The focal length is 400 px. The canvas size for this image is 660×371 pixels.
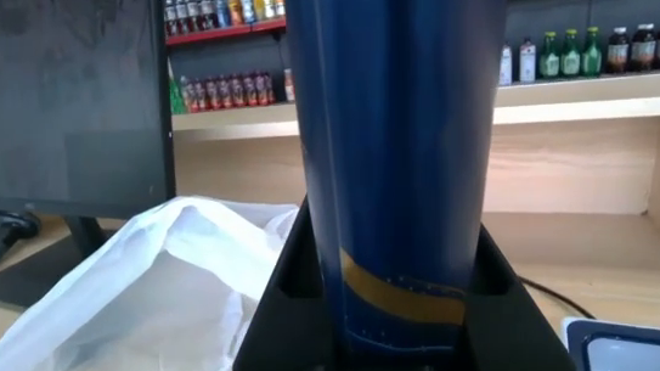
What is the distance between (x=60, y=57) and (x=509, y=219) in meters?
0.576

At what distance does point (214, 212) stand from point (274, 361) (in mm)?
291

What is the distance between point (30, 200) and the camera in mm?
522

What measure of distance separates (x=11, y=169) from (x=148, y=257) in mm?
324

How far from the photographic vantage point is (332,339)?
6.9 centimetres

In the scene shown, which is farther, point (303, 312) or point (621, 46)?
point (621, 46)

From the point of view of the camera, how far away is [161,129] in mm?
411

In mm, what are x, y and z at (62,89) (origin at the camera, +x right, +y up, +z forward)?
(-298, 107, 461)

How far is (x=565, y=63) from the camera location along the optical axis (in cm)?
167.9

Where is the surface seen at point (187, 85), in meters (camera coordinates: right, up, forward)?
(-0.782, 0.550, 2.252)

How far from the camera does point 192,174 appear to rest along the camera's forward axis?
0.717 metres

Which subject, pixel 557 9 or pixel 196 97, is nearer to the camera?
pixel 557 9

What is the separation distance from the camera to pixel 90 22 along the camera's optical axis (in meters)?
0.425

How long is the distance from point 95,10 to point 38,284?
15.39 inches

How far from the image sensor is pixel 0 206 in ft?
1.842

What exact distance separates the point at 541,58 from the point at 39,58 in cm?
186.9

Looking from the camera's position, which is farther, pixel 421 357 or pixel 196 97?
pixel 196 97

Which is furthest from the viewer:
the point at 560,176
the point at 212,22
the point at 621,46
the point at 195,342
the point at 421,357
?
the point at 212,22

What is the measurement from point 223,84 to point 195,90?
0.177m

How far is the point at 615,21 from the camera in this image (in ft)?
5.595

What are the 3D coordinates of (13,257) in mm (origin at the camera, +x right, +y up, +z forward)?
(-526, -120, 688)

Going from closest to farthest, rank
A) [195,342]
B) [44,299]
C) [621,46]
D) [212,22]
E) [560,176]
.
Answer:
[44,299] → [195,342] → [560,176] → [621,46] → [212,22]

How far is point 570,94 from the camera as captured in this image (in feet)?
1.429
